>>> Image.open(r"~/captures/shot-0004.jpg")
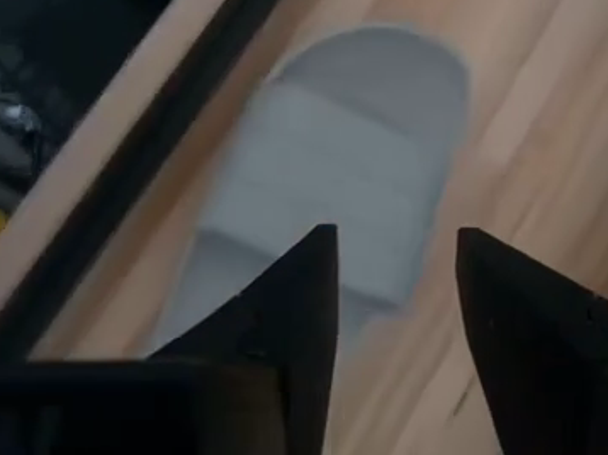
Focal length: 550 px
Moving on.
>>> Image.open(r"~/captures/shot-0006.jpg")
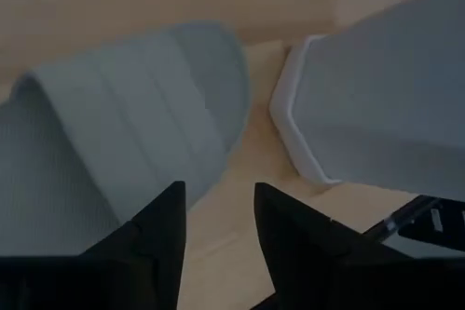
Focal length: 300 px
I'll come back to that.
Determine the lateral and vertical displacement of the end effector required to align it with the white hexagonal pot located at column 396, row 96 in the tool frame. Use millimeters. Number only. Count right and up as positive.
[96, 26]
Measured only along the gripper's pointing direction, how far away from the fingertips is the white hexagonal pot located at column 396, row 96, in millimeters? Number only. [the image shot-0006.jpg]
59
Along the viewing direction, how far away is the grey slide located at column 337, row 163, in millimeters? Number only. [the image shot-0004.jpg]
225
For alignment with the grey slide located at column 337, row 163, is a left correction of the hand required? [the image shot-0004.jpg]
Yep
